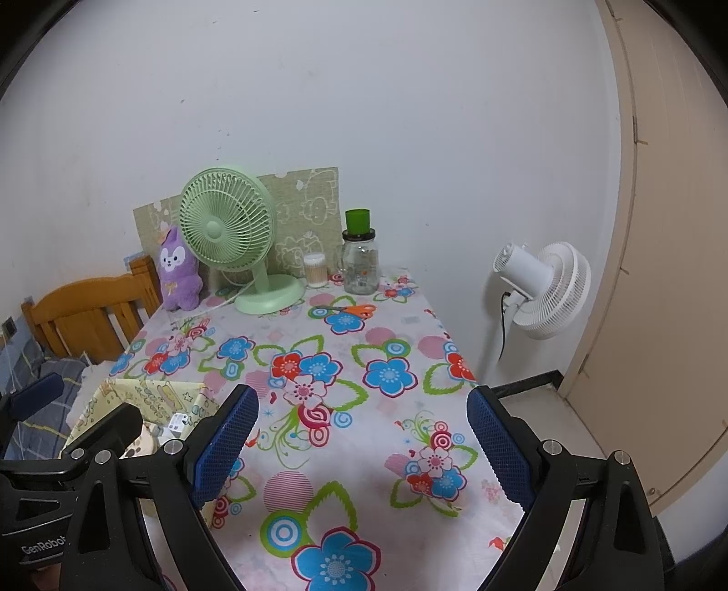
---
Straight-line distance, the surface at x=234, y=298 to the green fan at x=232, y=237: 21 cm.
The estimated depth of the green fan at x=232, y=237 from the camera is 45 cm.
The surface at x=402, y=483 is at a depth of 26 cm.
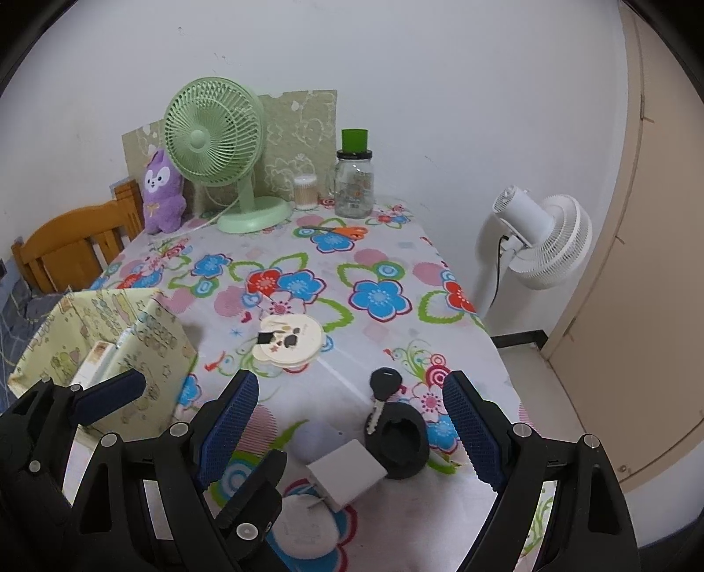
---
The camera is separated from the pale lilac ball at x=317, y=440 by 20 cm.
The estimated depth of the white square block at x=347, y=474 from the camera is 16 cm.
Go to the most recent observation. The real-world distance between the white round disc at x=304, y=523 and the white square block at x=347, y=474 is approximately 5 cm.
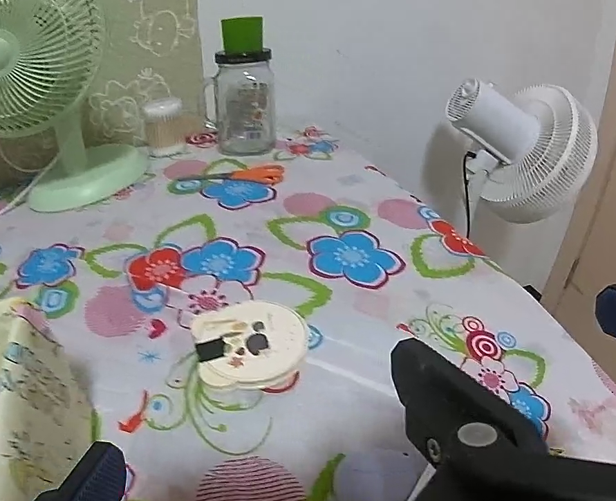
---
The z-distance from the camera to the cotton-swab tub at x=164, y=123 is 54 cm.
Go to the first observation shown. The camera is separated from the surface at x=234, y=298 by 62 cm.
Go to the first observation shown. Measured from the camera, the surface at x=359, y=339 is 49 cm away.
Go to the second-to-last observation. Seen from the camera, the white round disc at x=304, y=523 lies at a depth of 14 cm.
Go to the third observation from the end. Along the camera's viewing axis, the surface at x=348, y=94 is 51 cm out.
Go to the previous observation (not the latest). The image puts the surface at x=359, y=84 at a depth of 47 cm.
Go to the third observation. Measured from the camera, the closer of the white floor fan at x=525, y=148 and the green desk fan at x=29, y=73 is the green desk fan.
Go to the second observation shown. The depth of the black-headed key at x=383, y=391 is 24 cm.
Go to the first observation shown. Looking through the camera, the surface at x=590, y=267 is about 84 cm away.
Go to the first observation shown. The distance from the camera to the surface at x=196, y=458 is 6 cm.
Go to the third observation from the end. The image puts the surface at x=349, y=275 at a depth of 61 cm.
